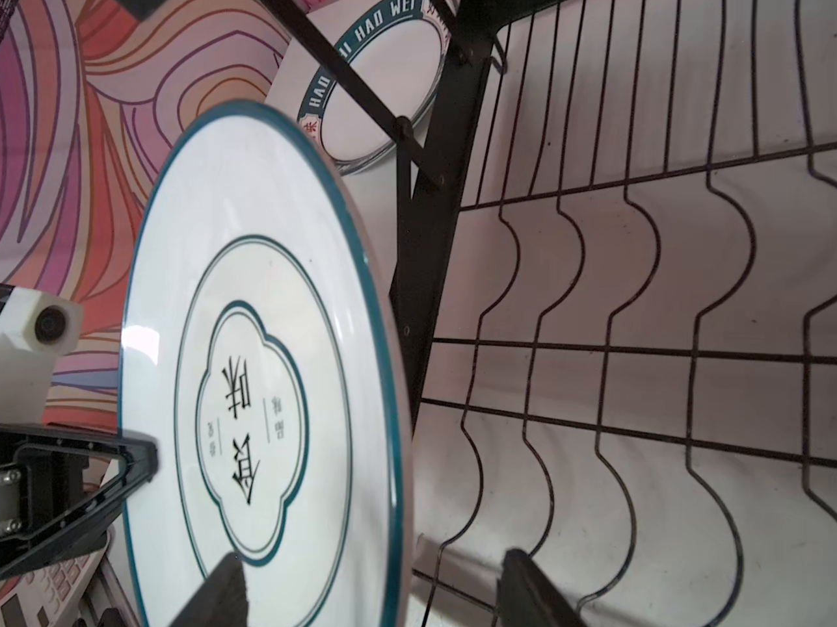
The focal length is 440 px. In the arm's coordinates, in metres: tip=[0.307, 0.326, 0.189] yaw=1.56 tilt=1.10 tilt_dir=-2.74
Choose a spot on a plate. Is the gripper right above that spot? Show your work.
Plate: pixel (258, 377)
Where the gripper would land: (363, 575)
Offset right in the image ≈ -0.049 m
Offset up in the image ≈ 0.056 m
Image right, in the arm's axes = (cos(yaw), sin(yaw)) = (cos(1.56), sin(1.56)) = (0.011, 1.000)
Image up, in the arm's axes = (-sin(yaw), cos(yaw)) = (-1.000, 0.011)
Move = offset right × image right + offset up × image up = -0.049 × (0.011, 1.000) + 0.056 × (-1.000, 0.011) = (-0.057, -0.048) m
Target = tip + move = (0.307, 0.326) + (-0.057, -0.048) = (0.250, 0.278) m
Length of the move = √((-0.057)² + (-0.048)²) = 0.075 m
Lined up (within 0.02 m)? 0.075 ≥ 0.02, so no
